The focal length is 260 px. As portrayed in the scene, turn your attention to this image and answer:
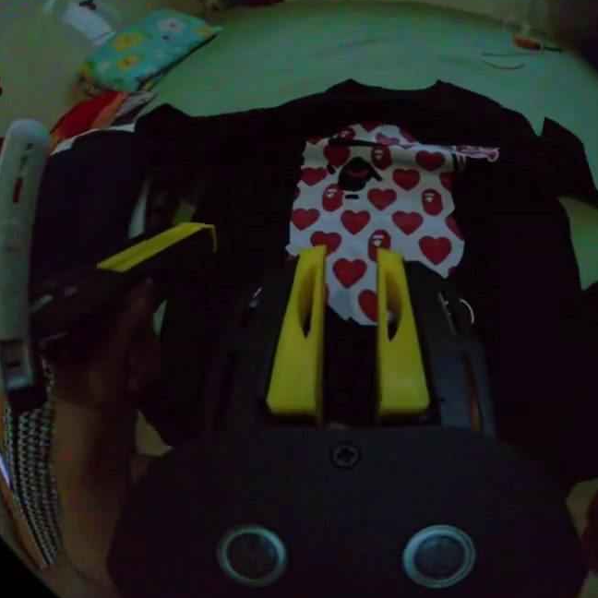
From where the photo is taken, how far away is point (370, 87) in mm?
433

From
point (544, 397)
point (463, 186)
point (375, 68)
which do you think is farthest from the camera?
point (375, 68)

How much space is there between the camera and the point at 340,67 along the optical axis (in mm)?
542

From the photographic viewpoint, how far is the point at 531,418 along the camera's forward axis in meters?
0.242

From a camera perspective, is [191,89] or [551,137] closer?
[551,137]

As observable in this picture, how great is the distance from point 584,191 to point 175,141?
80.6 cm

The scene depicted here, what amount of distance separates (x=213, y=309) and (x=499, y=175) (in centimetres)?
52.2

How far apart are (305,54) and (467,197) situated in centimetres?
73.8

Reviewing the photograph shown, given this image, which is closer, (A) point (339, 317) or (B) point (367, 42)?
(A) point (339, 317)

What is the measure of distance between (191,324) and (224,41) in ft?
4.159

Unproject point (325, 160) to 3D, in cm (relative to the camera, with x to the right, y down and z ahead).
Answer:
(4.0, -24.7, 42.0)

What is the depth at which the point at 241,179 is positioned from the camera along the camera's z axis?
0.464 m

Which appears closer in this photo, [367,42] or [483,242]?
[483,242]

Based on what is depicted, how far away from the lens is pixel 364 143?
0.385 m

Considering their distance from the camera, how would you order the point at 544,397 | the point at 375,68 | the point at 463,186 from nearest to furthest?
the point at 544,397
the point at 463,186
the point at 375,68

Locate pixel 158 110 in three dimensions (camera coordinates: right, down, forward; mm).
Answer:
(-296, -342, 386)

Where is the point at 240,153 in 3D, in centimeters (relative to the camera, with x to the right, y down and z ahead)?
(-12.9, -28.3, 46.6)

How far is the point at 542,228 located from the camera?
277mm

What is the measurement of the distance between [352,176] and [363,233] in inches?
4.55

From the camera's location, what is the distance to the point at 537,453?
225 mm

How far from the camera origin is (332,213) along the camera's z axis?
0.401 meters

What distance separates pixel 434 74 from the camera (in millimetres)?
470

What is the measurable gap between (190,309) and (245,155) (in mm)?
310
